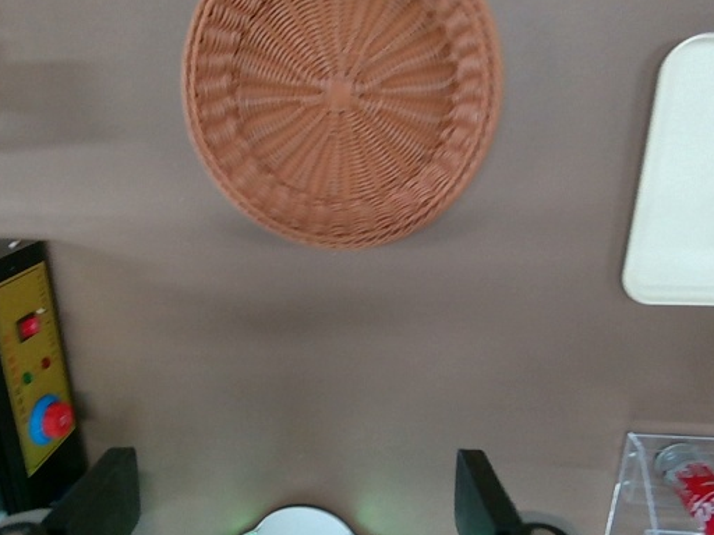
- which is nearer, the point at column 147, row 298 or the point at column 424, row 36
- The point at column 424, row 36
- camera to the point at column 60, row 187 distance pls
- 23.6 in
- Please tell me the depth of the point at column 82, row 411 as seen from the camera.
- 27.4 in
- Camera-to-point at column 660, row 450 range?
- 25.7 in
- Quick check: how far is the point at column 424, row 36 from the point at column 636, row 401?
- 18.7 in
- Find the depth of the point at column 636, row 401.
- 25.0 in
